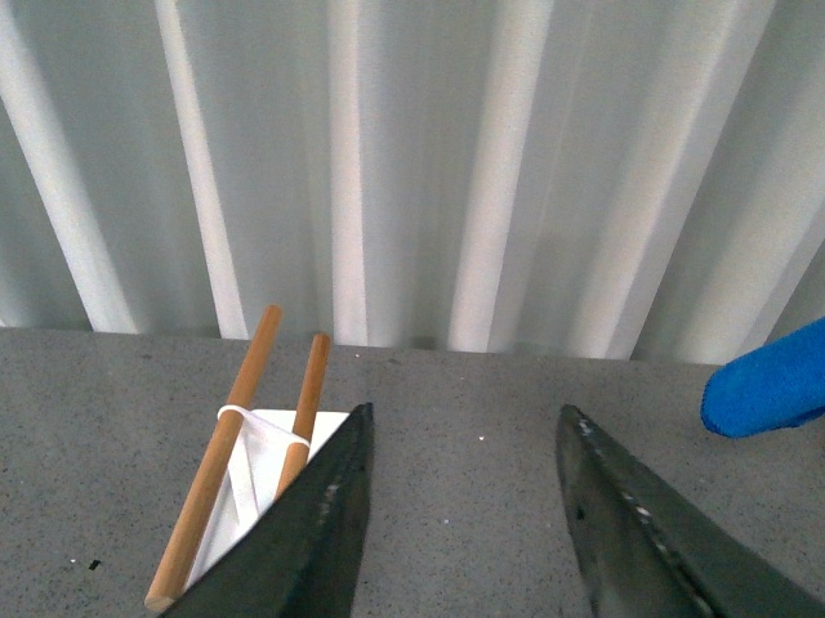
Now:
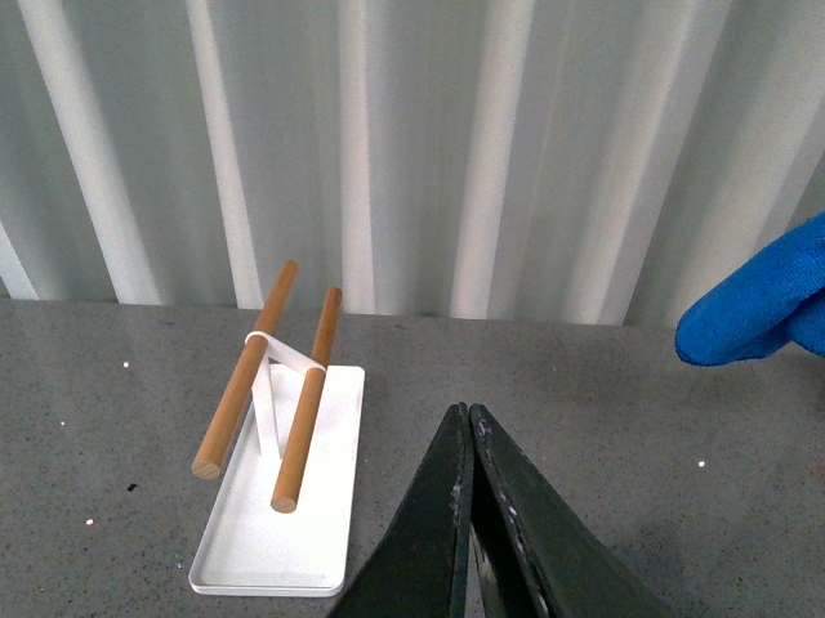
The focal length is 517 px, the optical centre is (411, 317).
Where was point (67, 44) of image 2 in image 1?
[21, 58]
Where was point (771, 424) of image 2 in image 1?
[792, 481]
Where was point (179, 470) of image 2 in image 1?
[149, 542]
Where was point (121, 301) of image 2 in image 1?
[95, 329]
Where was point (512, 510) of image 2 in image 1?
on the gripper
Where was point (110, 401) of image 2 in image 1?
[76, 453]
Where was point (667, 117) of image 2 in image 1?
[690, 147]
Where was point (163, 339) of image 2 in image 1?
[137, 375]
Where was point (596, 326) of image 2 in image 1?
[603, 361]
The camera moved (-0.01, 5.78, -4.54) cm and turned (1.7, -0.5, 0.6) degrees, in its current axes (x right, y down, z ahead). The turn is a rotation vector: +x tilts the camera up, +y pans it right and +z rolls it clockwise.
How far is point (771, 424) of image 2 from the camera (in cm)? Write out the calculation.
Same point in image 1: (792, 481)
Lens distortion: small
With the camera's turn undone = (792, 481) rotated by (-1.7, 0.5, -0.6) degrees = (805, 495)
Parallax in y = 495 - 424 = 71 px
Pixels from centre = 495 - 317 = 178 px
Depth = (focal length * move down - pixels from centre * move ahead) / parallax = (517 * 5.78 - 178 * (-4.54)) / 71 = (2988.26 - (-808.12)) / 71 = 3796.38 / 71 = 53.5 cm
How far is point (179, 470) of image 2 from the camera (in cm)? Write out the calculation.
Same point in image 1: (149, 542)
Lens distortion: small
With the camera's turn undone = (149, 542) rotated by (-1.7, 0.5, -0.6) degrees = (154, 562)
Parallax in y = 562 - 470 = 92 px
Pixels from centre = 562 - 317 = 245 px
Depth = (focal length * move down - pixels from centre * move ahead) / parallax = (517 * 5.78 - 245 * (-4.54)) / 92 = (2988.26 - (-1112.3)) / 92 = 4100.56 / 92 = 44.6 cm
